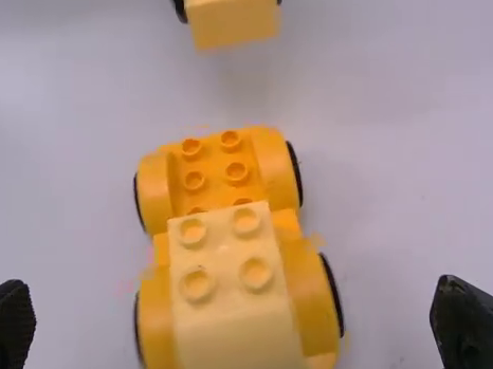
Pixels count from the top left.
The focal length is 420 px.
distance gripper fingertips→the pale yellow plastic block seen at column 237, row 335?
1.9 cm
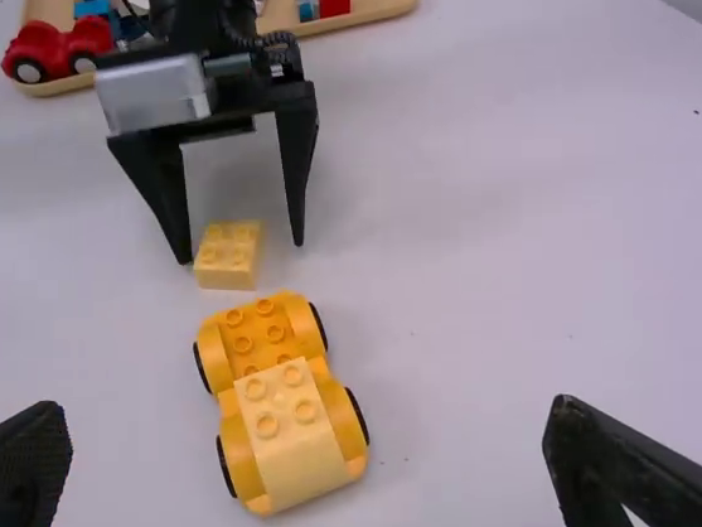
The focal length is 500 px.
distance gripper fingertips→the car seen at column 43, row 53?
41.6 cm
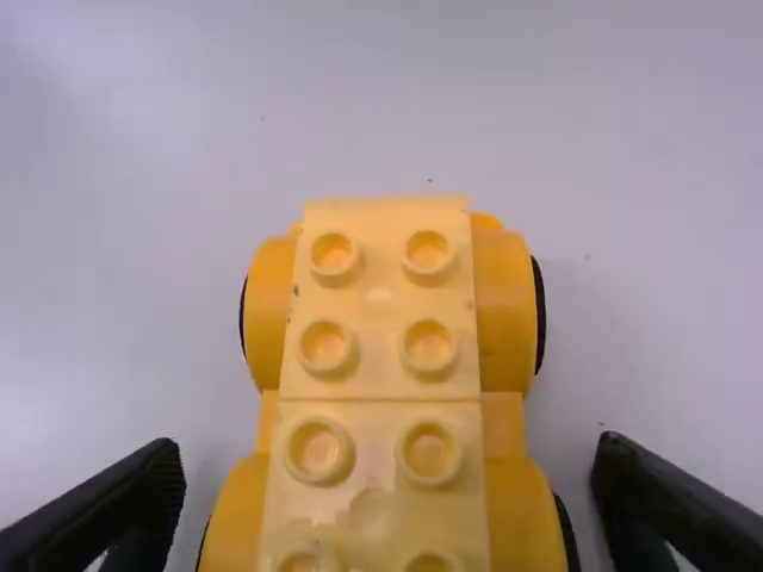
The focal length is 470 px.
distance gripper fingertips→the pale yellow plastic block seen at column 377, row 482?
3.3 cm
